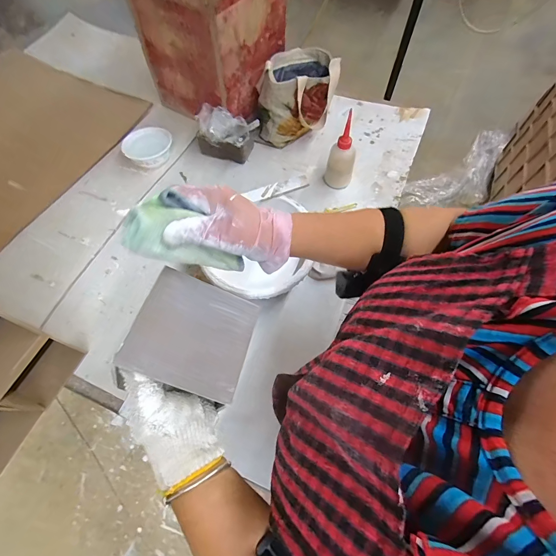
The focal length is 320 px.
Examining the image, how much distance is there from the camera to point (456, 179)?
60.46 inches

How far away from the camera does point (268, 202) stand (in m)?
0.618

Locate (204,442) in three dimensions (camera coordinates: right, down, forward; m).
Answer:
(-0.069, 0.154, 0.298)

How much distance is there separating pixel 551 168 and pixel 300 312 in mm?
1028

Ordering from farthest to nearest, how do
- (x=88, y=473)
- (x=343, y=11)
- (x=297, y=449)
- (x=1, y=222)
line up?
(x=343, y=11), (x=1, y=222), (x=88, y=473), (x=297, y=449)

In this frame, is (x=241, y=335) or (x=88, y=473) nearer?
(x=241, y=335)

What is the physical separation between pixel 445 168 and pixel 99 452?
1.760 meters

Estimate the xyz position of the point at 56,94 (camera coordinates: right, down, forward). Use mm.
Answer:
(-619, -512, 891)

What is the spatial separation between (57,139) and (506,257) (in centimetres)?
100.5

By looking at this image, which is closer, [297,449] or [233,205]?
[297,449]

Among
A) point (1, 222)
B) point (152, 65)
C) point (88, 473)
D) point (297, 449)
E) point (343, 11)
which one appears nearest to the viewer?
point (297, 449)

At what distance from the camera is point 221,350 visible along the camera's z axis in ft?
1.017

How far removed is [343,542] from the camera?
176 mm

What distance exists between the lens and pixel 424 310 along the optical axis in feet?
0.734

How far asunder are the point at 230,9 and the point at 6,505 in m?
0.936

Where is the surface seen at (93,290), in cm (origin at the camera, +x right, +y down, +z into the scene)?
(-37.2, 2.6, 64.4)

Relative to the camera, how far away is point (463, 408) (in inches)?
6.77

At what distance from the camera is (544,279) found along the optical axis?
174 mm

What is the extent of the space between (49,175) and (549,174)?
4.777ft

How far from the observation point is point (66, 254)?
67.6 cm

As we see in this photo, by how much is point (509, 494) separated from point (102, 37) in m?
1.402

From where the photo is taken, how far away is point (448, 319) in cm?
18.9

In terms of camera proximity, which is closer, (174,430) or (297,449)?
(297,449)
